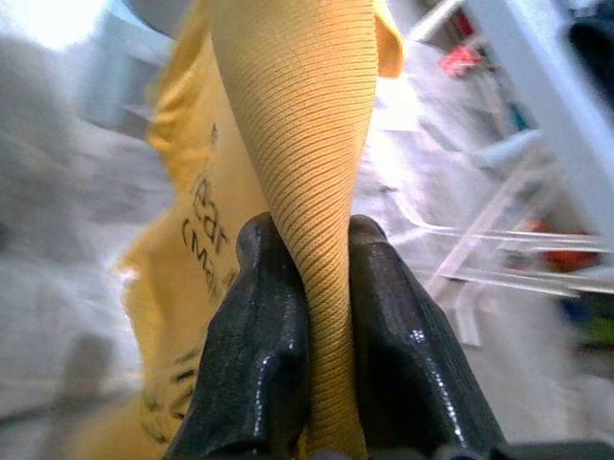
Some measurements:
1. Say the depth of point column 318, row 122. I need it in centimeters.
About 7.2 cm.
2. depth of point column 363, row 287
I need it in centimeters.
About 6.5 cm.
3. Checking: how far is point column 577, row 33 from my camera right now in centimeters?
About 43.9 cm.
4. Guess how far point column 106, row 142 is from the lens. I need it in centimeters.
About 87.3 cm.
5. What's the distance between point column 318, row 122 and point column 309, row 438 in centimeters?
About 5.5 cm.
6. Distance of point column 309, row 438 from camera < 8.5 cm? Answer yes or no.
Yes.
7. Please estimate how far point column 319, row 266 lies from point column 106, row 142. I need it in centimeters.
About 94.6 cm.
